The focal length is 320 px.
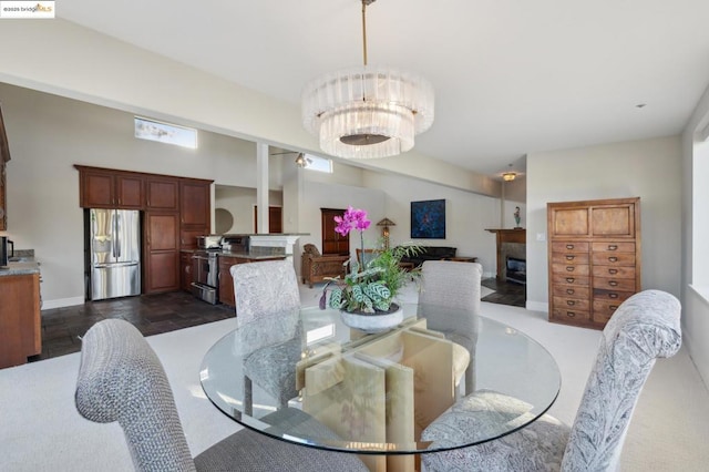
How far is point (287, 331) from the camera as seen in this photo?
198 cm

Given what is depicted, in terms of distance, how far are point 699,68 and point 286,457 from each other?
360 cm

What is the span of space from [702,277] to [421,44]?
3.49m

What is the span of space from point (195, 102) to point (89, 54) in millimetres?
634

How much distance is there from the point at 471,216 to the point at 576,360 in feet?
20.0

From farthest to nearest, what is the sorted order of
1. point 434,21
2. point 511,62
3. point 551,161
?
point 551,161, point 511,62, point 434,21

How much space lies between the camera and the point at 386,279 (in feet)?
5.72

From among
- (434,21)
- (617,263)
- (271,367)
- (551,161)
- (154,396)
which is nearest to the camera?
(154,396)

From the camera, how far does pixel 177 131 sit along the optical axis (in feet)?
21.4

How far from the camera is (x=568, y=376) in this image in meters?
2.66

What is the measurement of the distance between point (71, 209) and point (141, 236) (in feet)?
3.50

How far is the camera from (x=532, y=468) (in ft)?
3.46

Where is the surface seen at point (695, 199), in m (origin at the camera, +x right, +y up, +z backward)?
(3.29, 0.35, -3.13)

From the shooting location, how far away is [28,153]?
4852 mm

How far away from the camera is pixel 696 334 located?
2.98 metres

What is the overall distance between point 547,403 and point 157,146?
7.05 metres

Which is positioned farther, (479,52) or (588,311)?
(588,311)

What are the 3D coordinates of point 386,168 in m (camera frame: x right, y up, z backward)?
(0.43, 0.90, -4.38)

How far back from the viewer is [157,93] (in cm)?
226

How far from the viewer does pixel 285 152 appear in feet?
26.9

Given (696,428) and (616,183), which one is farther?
(616,183)

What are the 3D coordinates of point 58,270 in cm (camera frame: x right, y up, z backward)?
(-463, -55, -507)

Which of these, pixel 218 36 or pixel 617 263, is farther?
pixel 617 263
